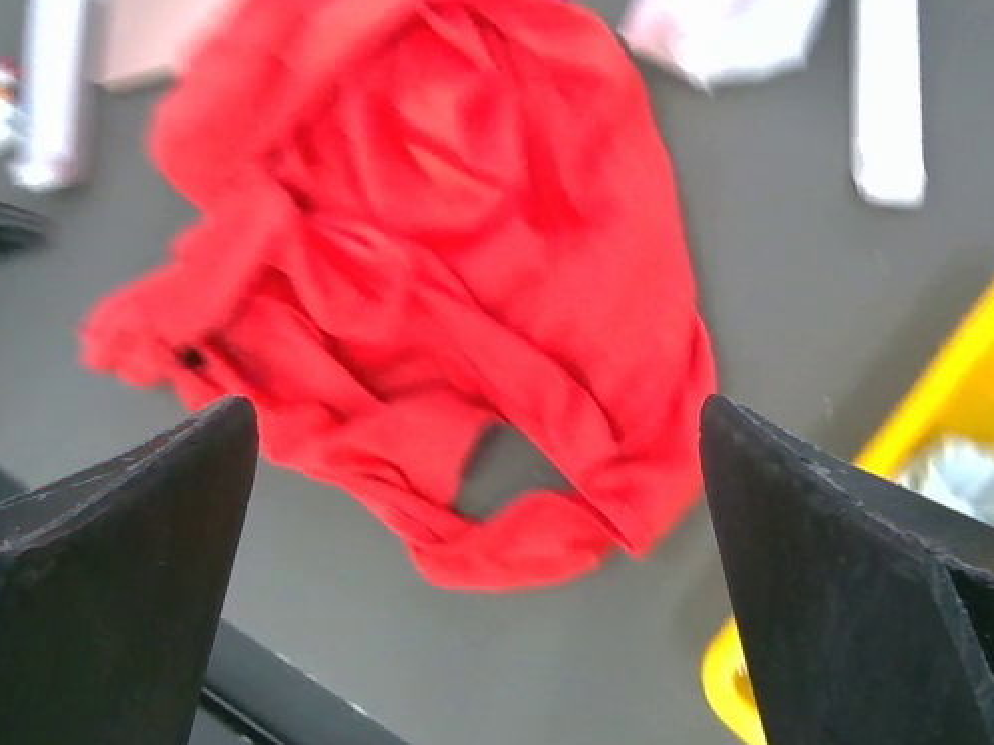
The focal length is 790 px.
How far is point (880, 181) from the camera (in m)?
0.40
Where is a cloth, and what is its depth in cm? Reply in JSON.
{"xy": [729, 7], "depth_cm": 39.2}
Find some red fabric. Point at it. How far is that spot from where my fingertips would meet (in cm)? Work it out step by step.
Where the fingertips would meet: at (476, 411), depth ~ 14.9 cm
Red fabric: at (436, 252), depth ~ 42.4 cm
Ahead = object depth - fingertip depth = 42.4 - 14.9 = 27.5 cm
Right of the fingertips ~ -2.8 cm
Down from the fingertips ~ -4.8 cm
Straight-line distance = sqrt(ahead**2 + right**2 + down**2) = sqrt(27.5**2 + (-2.8)**2 + (-4.8)**2) = 28.1 cm
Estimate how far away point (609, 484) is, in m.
0.38
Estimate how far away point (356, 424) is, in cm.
39.8
